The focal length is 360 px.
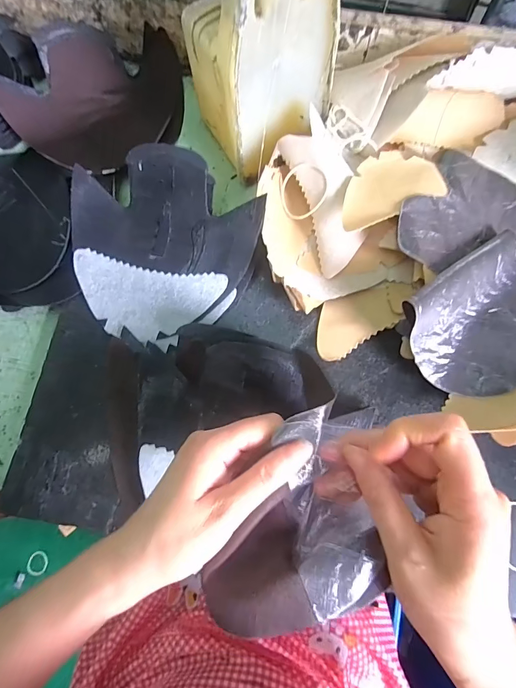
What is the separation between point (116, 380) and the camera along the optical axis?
33.7 centimetres

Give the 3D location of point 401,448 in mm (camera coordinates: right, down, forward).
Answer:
(75, 55, 190)

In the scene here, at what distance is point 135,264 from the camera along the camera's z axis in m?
0.36

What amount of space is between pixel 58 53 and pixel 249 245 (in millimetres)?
323

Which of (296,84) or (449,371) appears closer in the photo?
(449,371)

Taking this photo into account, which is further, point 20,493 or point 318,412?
point 20,493

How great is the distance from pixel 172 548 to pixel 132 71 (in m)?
0.55

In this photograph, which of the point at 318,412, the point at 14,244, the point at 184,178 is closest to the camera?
the point at 318,412

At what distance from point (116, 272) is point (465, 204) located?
33.8 centimetres

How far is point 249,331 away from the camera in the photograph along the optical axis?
0.35m

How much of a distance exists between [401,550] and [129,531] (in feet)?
0.49

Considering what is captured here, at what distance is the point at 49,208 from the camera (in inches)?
14.69

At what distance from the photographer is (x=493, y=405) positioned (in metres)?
0.31

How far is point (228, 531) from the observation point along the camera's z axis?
0.668ft

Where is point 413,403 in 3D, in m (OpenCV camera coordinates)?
(0.142, 0.055, 0.334)

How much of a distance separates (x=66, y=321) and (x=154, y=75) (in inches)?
12.85

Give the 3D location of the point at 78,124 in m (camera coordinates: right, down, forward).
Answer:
(-0.212, -0.259, 0.430)

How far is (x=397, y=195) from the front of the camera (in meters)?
0.34

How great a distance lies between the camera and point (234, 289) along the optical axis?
0.36 meters

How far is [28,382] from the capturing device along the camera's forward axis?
1.198 ft

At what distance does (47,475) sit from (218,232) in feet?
0.88

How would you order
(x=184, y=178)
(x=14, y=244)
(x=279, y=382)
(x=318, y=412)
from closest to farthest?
1. (x=318, y=412)
2. (x=279, y=382)
3. (x=184, y=178)
4. (x=14, y=244)

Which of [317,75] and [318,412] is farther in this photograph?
[317,75]
